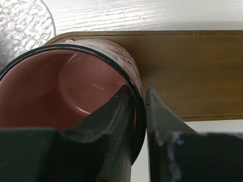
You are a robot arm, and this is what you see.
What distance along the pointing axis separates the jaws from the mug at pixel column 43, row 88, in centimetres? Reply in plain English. The approach-axis offset between the TCP and the mug at pixel column 43, row 88 is 1.3 centimetres.
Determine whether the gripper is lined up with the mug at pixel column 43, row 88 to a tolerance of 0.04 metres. nope
